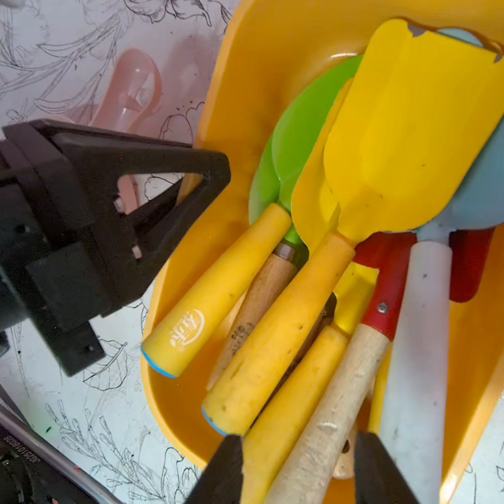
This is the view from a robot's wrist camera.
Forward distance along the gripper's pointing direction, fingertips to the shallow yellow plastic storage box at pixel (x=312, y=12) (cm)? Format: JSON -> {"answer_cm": 14.6}
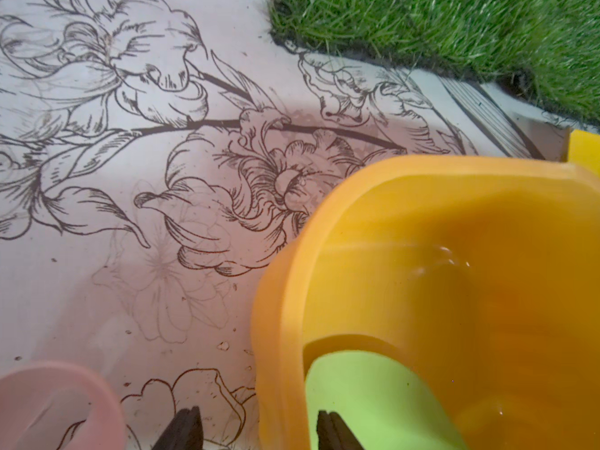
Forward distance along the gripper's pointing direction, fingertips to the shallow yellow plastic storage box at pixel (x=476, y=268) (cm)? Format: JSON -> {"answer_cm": 7.3}
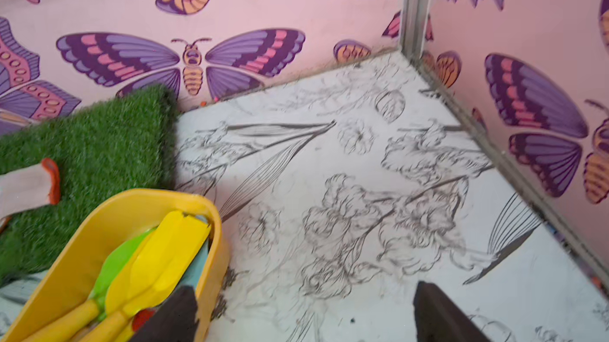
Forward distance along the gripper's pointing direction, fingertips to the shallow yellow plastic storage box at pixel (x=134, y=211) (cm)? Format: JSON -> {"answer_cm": 20.5}
